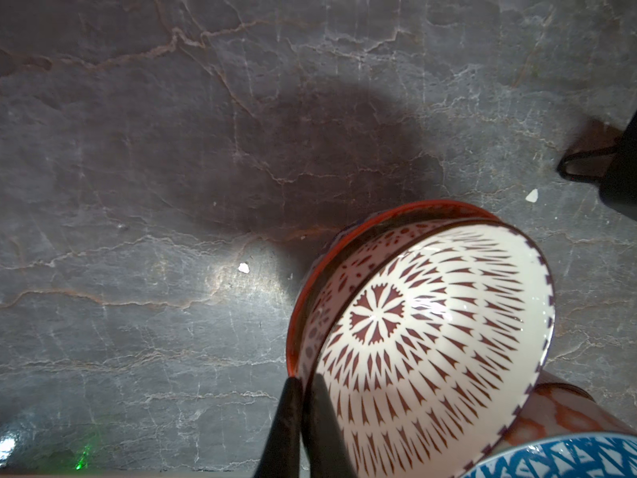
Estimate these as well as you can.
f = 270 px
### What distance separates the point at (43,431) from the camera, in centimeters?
roughly 15.6 cm

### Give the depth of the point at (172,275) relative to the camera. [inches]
roughly 5.8 in

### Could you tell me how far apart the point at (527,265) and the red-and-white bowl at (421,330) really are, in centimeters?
roughly 5.7 cm

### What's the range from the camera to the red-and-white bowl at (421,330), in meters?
roughly 0.141 m

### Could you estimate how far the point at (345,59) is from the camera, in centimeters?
roughly 13.7 cm

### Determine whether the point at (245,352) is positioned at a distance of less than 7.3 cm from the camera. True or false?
false

